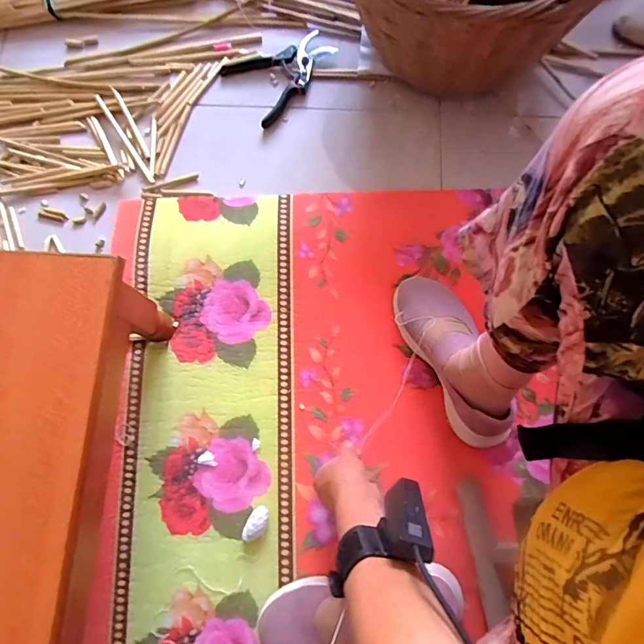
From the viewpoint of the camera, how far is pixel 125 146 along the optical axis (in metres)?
0.700

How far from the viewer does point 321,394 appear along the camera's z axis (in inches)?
24.28

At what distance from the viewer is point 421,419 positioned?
603 millimetres

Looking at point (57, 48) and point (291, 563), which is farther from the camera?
point (57, 48)

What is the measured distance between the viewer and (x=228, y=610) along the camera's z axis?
21.89 inches

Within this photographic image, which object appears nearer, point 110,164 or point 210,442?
point 210,442

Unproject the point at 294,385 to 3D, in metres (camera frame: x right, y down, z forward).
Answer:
(-0.040, 0.093, 0.618)

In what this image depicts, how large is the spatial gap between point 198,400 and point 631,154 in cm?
55.8

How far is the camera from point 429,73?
2.102 ft

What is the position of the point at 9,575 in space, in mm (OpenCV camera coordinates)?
(-271, 220, 369)

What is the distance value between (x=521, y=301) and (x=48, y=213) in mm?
708

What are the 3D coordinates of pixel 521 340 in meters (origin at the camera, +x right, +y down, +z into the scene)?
(0.171, 0.016, 0.365)

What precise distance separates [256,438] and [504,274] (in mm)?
411

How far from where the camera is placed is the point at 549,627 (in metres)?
0.267

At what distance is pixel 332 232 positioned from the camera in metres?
0.659

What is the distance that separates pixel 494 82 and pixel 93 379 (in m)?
0.690

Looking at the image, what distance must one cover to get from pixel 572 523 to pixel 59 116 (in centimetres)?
88.1

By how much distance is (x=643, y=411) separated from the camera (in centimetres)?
28.6

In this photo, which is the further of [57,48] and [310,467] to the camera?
[57,48]

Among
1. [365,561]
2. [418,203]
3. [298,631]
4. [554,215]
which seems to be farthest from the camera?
[418,203]

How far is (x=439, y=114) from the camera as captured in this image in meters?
0.741

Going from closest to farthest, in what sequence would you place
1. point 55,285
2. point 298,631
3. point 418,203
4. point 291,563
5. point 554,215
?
point 554,215 → point 55,285 → point 298,631 → point 291,563 → point 418,203

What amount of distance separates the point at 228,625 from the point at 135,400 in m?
0.323
